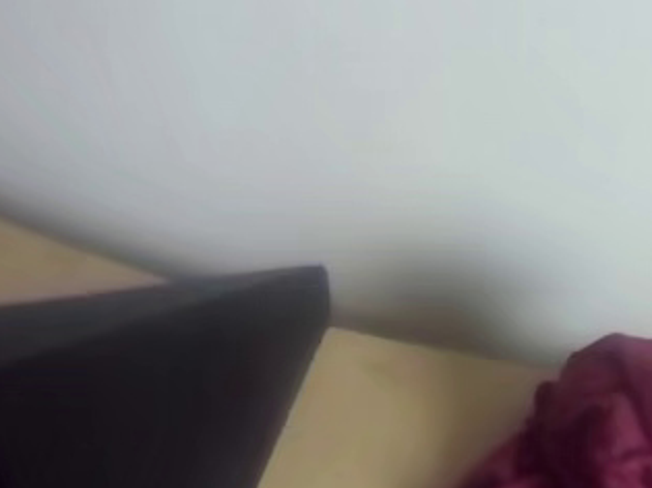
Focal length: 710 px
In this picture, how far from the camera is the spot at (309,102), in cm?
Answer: 63.3 cm
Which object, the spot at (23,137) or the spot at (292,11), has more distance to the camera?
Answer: The spot at (23,137)
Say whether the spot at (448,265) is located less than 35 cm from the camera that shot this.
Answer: No
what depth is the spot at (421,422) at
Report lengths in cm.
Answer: 52.1 cm
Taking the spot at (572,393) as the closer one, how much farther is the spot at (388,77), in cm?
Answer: 17.5 cm
